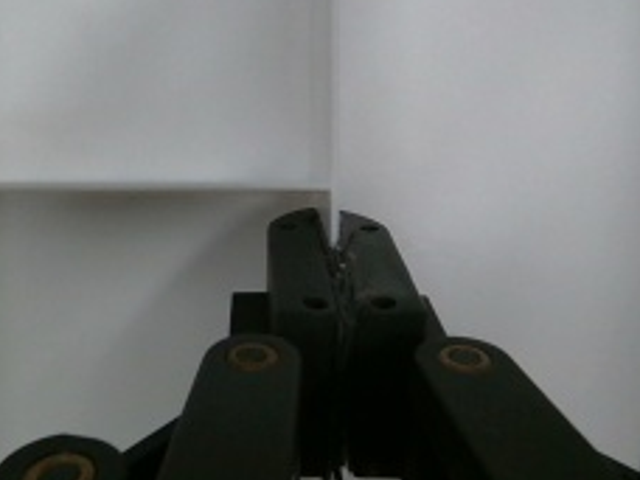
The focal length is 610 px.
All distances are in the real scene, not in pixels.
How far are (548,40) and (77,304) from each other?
0.100 metres

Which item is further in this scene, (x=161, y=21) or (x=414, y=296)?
(x=161, y=21)

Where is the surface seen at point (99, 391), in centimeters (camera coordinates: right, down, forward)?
(-4.2, 2.9, 11.2)

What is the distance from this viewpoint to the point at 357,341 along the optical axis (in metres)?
0.079

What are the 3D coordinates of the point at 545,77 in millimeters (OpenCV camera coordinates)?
(42, -30, 116)

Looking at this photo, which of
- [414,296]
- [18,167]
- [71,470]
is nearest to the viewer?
[71,470]

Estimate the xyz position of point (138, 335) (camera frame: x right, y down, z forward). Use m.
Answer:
(-0.034, 0.018, 0.112)

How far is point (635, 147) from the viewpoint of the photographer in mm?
119

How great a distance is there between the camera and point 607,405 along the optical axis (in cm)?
12.2

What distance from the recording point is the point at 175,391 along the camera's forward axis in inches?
4.39

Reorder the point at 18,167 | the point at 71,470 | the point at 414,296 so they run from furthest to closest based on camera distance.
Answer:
the point at 18,167
the point at 414,296
the point at 71,470

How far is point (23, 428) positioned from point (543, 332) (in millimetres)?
100

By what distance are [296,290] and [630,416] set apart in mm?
81

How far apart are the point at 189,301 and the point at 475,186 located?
0.058 m

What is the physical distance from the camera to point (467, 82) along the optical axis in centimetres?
11.5

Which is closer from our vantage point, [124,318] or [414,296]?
[414,296]

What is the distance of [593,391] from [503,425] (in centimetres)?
6.8

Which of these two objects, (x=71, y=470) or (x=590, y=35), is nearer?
(x=71, y=470)

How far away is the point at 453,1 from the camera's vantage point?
0.113 metres

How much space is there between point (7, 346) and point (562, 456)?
0.312 ft

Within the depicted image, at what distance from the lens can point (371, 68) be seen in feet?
0.368

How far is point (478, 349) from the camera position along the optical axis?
0.076 meters

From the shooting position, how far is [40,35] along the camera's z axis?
0.105 metres
